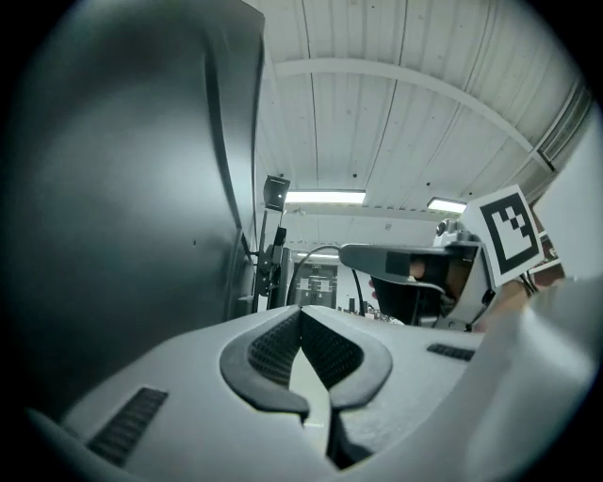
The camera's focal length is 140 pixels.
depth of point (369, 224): 2.98 m.
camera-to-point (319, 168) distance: 1.77 m.
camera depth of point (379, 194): 2.06 m.
